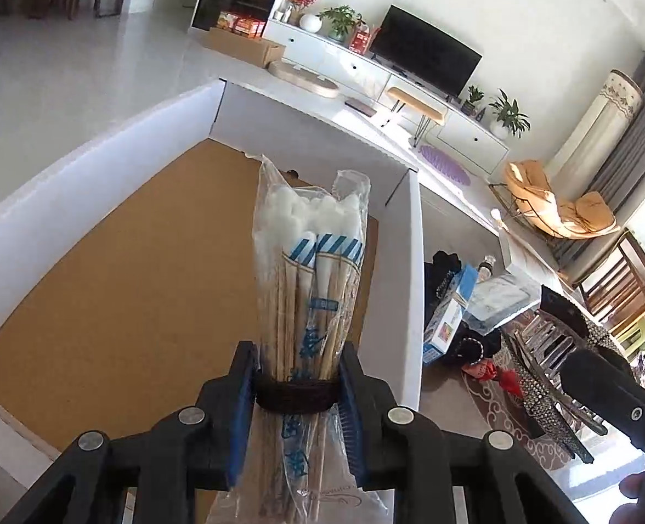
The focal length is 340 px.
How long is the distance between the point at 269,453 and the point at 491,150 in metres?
3.118

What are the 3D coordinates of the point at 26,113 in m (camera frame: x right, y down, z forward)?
(-1.592, -0.838, 1.176)

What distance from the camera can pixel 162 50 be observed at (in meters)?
2.221

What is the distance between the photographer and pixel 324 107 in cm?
231.5

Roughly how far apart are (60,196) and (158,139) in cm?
14.9

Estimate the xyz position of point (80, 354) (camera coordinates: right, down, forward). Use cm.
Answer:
(-18.4, 7.2, 20.3)

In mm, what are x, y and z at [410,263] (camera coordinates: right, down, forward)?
(81, 1, 305)

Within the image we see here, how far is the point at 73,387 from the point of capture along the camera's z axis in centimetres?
18.5

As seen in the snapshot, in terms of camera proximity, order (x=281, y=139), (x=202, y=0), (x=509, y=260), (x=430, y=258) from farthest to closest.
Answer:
1. (x=202, y=0)
2. (x=509, y=260)
3. (x=430, y=258)
4. (x=281, y=139)

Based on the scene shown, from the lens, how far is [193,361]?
0.807 feet

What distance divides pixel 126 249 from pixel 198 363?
13.3 centimetres

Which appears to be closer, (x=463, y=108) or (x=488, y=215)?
(x=488, y=215)

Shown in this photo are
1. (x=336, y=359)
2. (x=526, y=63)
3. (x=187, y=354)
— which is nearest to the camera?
(x=336, y=359)

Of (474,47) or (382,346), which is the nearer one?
(382,346)

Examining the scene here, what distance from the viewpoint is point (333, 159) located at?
45.1 centimetres

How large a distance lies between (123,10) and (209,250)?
446.6cm

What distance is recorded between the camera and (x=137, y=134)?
281 millimetres

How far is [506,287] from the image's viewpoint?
18.27 inches

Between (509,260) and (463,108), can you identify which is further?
(463,108)

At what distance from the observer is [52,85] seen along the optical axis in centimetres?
141.6

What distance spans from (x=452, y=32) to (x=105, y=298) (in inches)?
124.69

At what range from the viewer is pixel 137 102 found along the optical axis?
158.5cm

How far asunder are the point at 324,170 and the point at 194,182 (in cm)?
18.0
